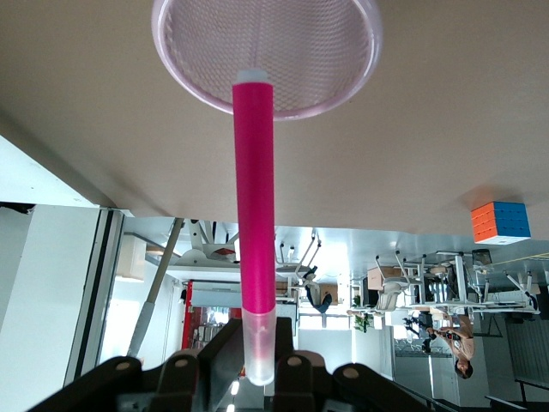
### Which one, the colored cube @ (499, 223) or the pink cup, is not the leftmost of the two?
The colored cube.

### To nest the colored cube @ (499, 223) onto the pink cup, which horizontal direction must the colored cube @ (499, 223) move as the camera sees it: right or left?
Left.

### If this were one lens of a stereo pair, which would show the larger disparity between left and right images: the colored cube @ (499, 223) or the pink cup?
The pink cup.

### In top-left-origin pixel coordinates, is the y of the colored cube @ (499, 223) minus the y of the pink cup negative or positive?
Positive.

